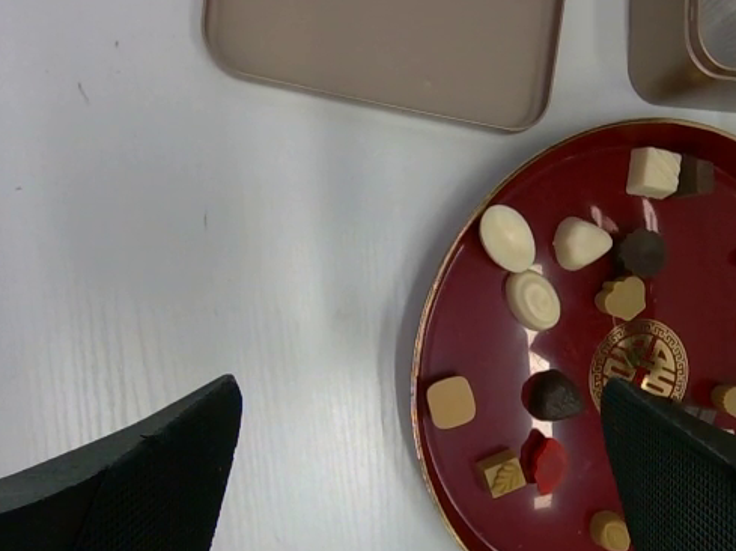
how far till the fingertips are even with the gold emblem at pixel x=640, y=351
about 136 millimeters
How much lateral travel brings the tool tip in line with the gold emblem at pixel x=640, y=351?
132 millimeters right
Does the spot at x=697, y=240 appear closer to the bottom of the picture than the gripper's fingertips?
no
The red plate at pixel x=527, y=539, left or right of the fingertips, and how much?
60 millimeters right
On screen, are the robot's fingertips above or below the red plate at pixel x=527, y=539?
above
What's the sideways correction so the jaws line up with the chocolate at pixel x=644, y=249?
127 millimeters right
